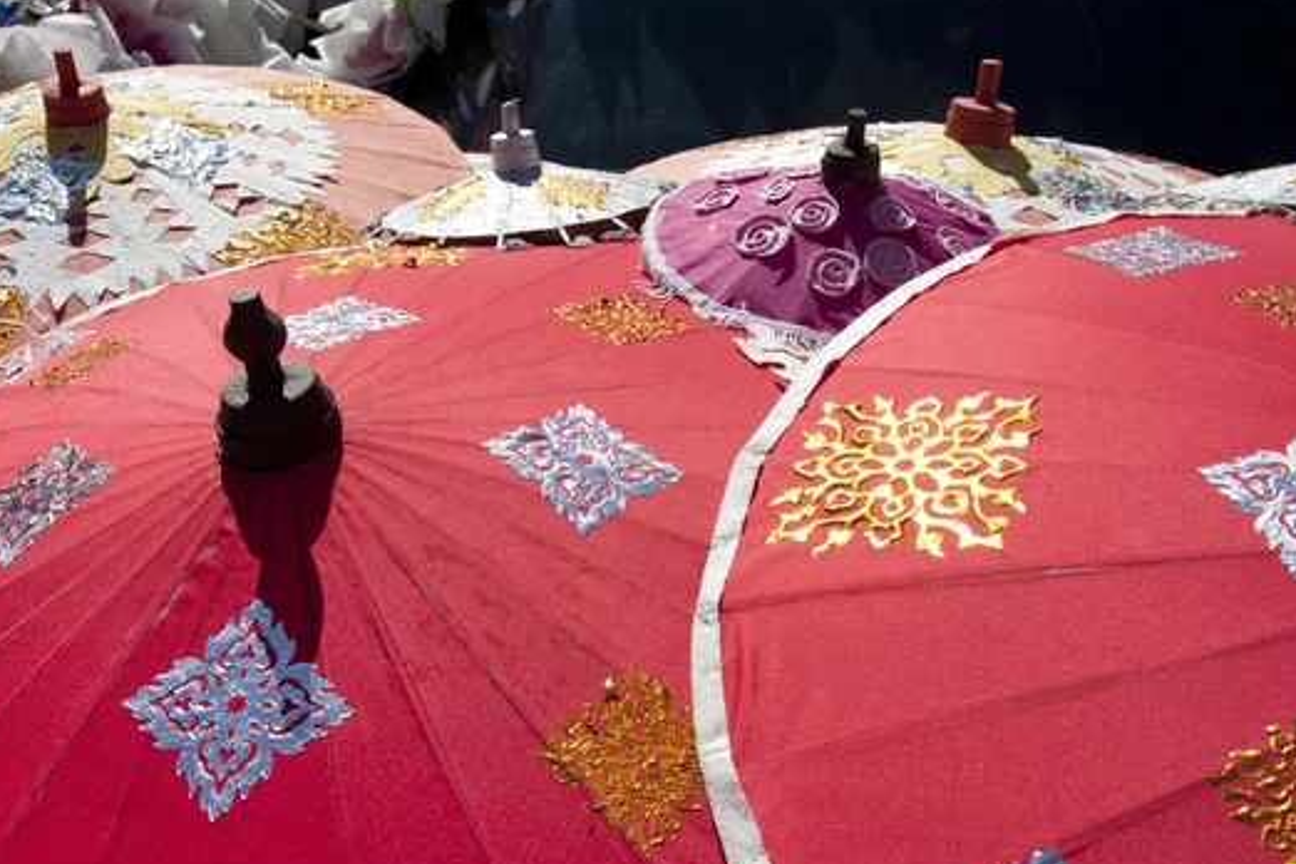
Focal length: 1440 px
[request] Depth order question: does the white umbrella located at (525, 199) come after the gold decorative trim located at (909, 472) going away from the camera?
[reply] yes
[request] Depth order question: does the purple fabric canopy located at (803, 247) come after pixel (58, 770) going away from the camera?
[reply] yes
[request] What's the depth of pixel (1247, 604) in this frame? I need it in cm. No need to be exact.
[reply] 82 centimeters, roughly.
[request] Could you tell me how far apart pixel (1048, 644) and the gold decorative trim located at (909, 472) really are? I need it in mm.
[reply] 148 millimeters
